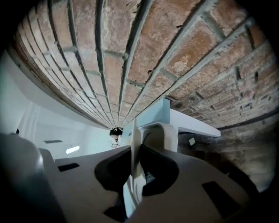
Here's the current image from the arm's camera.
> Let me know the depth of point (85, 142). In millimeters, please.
2763 millimeters
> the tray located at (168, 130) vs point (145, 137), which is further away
Point (145, 137)
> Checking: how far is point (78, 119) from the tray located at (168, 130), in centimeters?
107.1 centimeters
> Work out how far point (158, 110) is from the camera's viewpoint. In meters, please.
0.191 meters
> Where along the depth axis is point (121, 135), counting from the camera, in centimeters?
148.8 centimeters
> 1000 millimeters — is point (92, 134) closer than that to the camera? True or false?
False
